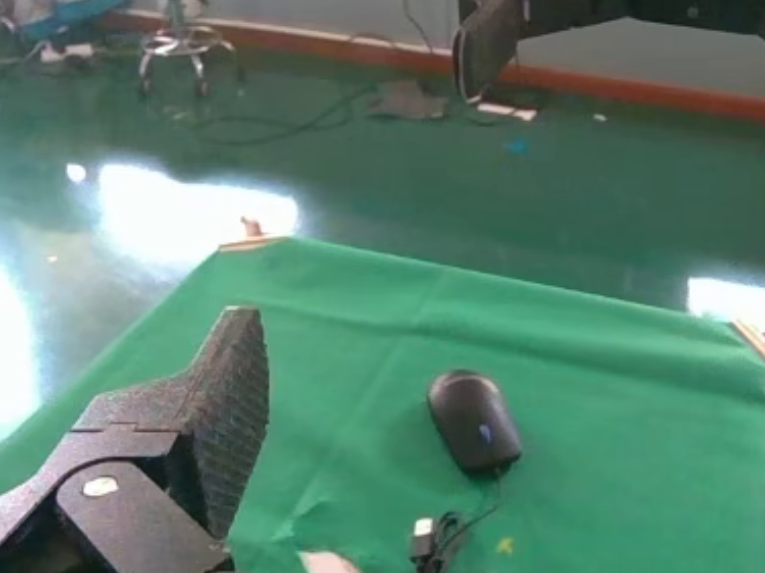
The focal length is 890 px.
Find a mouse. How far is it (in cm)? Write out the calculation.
Position in the image: (474, 421)
Opposite edges: (453, 371), (497, 474)
Size in pixels = √((497 − 453)² + (474 − 371)²) = 112 px
True size ≈ 9.3 cm
Distance from the camera = focal length × true size / size in pixels = 890 × 9.3 / 112 = 73.9 cm
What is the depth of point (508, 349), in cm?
82.8
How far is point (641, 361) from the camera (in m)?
0.821
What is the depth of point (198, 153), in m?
3.174
